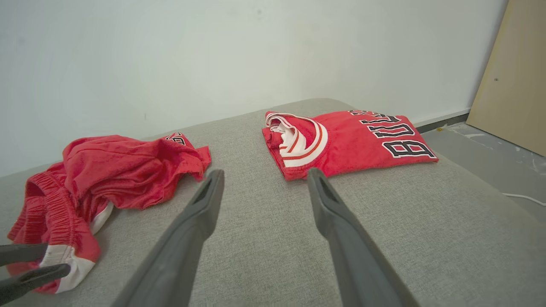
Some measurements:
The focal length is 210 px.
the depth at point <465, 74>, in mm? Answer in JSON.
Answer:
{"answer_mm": 790}
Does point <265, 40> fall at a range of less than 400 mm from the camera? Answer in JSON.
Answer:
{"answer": false}
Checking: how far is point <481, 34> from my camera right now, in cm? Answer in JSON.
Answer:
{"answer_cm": 72}
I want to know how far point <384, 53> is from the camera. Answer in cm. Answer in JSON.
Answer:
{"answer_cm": 67}
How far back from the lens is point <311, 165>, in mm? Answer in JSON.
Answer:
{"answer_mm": 237}
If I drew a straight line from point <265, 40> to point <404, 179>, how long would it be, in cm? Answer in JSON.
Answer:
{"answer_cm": 53}
